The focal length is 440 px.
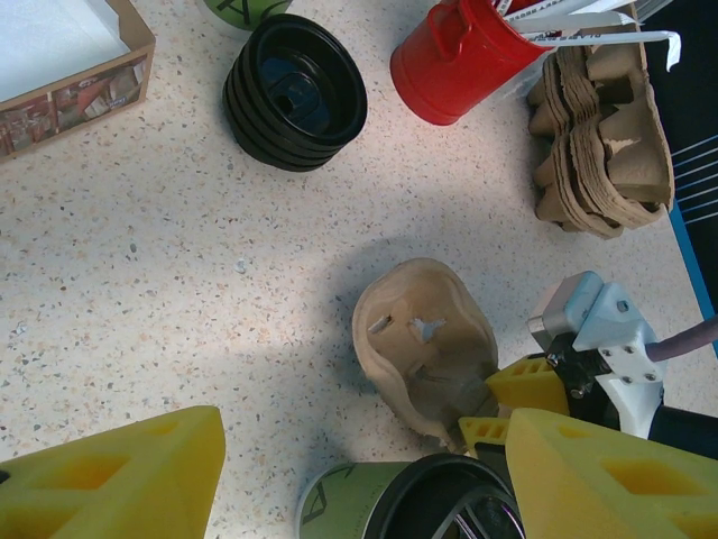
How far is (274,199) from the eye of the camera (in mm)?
310

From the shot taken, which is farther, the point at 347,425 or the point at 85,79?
the point at 347,425

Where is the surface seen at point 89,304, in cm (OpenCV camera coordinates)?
(-14.6, 1.9, 23.5)

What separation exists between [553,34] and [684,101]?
0.49m

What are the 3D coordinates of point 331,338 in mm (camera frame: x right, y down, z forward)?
(-19, 48, 304)

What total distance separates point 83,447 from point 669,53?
38.3cm

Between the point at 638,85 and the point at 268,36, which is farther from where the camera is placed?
the point at 638,85

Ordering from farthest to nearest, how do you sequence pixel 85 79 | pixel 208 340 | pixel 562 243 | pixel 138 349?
pixel 562 243
pixel 208 340
pixel 138 349
pixel 85 79

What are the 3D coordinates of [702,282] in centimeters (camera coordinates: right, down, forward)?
(51.8, 2.0, 65.0)

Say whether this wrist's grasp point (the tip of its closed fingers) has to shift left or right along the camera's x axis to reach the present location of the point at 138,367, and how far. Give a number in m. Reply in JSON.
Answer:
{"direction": "left", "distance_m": 0.123}

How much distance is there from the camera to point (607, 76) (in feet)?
1.34

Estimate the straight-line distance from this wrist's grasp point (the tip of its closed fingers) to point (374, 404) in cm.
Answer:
22.3

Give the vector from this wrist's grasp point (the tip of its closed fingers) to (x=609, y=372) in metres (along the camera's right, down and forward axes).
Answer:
(0.104, 0.009, 0.089)

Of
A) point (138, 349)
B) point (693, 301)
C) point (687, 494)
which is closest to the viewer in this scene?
point (687, 494)

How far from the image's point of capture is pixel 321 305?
30.7 centimetres

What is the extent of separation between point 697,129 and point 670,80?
9.4cm

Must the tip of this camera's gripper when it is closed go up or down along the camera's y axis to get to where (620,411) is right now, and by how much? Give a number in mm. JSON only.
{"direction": "down", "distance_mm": 28}

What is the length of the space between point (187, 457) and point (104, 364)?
0.19 m

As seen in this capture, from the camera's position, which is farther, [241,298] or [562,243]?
[562,243]

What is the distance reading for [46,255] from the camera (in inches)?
9.09

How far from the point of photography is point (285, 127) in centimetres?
26.1

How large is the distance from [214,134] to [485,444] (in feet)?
0.86

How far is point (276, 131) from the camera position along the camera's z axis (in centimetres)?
26.8

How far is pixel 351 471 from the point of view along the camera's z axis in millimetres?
242

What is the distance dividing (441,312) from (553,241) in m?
0.22

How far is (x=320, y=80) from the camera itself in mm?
308

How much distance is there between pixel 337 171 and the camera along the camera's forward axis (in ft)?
1.13
